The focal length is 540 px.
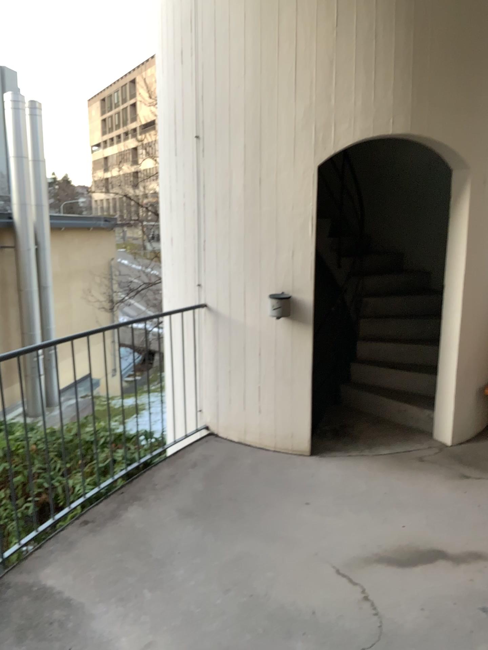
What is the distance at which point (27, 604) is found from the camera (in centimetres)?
233

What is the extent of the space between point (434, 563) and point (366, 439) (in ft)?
5.01

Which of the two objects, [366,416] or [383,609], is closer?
[383,609]

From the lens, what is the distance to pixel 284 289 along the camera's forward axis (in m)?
3.71

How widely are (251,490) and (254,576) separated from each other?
82cm

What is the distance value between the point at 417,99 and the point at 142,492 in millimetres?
2992

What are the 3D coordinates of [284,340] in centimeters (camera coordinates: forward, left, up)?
(378, -29, -16)

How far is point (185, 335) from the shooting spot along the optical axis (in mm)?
4359

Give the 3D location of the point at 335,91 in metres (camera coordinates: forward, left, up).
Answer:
(3.43, -0.58, 1.43)

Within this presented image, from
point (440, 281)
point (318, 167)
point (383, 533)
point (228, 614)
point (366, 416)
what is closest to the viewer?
point (228, 614)

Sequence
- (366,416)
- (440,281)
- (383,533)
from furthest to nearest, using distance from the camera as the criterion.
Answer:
1. (366,416)
2. (440,281)
3. (383,533)

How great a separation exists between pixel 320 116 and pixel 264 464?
91.1 inches

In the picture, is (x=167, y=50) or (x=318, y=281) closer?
(x=167, y=50)

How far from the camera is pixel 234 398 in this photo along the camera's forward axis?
4.04 m

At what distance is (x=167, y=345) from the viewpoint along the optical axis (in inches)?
173

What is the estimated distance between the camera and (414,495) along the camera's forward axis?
331 centimetres

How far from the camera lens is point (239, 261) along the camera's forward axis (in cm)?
384

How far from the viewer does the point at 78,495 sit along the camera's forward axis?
10.1 ft

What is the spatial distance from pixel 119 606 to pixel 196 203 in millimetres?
2696

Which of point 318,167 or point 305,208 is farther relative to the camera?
point 318,167

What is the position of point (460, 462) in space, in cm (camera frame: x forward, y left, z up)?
(377, -150, -100)

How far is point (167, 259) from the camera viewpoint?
4312 mm

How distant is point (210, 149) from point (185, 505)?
2384 millimetres
